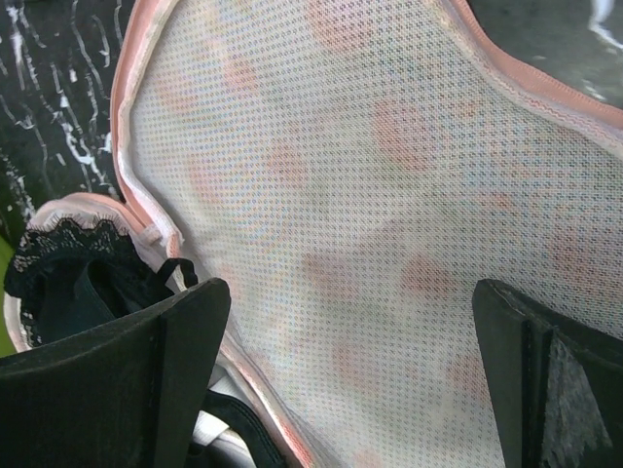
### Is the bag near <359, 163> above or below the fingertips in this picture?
above

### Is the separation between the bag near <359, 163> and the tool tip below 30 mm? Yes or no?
no

